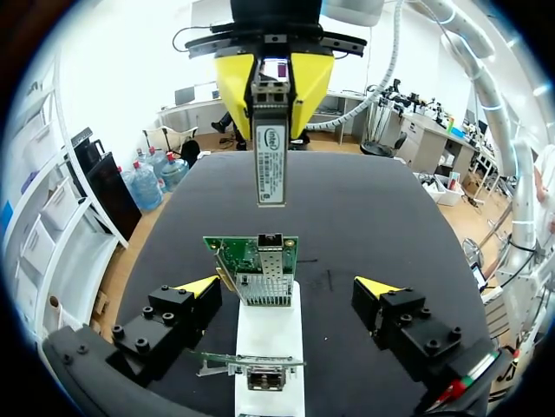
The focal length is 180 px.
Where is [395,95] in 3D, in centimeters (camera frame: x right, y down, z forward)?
(116.6, -124.5, 140.1)

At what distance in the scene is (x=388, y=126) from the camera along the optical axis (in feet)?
5.91

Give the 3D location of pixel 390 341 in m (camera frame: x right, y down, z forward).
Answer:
(0.046, 0.056, 0.055)

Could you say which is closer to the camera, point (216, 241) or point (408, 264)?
point (216, 241)

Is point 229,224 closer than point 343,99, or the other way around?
point 229,224

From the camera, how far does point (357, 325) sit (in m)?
0.20

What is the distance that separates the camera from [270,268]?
125 mm

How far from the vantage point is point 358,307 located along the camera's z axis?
9.4 cm

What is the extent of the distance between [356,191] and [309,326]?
30.8 cm

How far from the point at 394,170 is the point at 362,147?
112.8cm

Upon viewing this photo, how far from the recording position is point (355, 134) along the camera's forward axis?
2579 mm

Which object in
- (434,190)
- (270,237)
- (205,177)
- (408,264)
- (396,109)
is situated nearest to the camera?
(270,237)

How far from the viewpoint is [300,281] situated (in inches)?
9.74

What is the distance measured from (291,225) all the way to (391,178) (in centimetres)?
33.2

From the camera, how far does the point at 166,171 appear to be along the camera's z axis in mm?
1210

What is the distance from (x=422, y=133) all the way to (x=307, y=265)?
179.0cm

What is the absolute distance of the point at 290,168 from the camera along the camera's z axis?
1.514ft

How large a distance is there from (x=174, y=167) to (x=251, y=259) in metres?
1.44

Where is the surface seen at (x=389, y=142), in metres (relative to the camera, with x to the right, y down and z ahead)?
(1.291, -0.875, 1.889)

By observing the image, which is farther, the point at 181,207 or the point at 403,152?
the point at 403,152

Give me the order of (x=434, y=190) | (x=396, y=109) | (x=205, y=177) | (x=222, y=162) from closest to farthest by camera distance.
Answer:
(x=205, y=177), (x=222, y=162), (x=434, y=190), (x=396, y=109)

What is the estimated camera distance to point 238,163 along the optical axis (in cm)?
48.6

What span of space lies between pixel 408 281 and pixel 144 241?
5.475 ft
